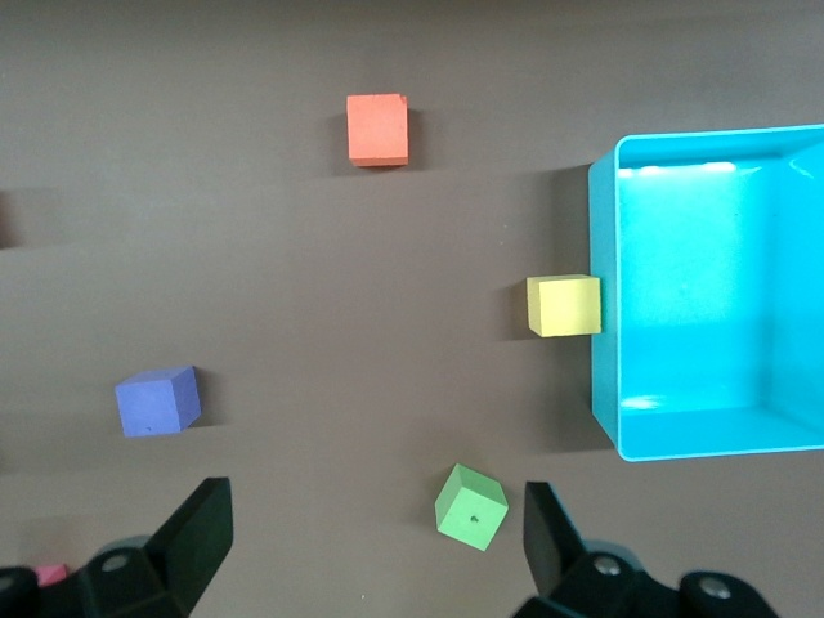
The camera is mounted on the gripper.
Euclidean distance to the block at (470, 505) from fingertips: 17 in
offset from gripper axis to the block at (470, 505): right 3 in, down 8 in
